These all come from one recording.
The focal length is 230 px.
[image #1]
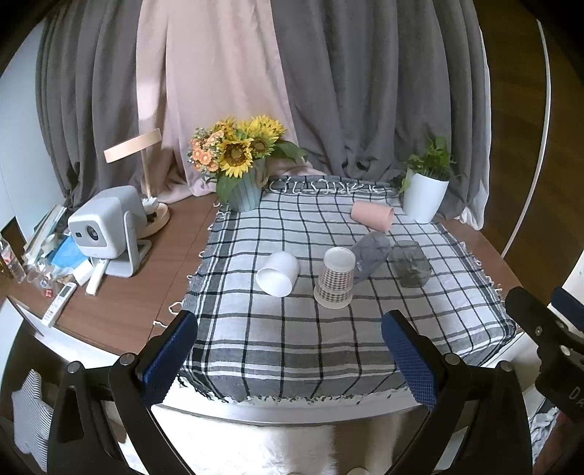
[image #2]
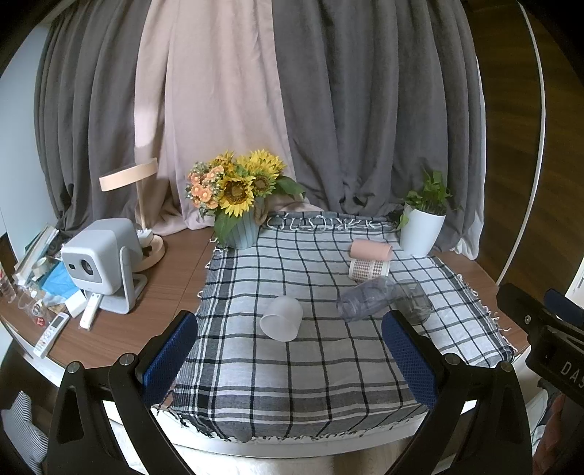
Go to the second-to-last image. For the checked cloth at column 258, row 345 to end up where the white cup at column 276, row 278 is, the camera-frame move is 0.027 metres right, 0.103 metres up and 0.052 metres forward.
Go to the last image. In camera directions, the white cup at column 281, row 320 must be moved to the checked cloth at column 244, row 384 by 0.058 metres left, 0.097 metres down and 0.054 metres back.
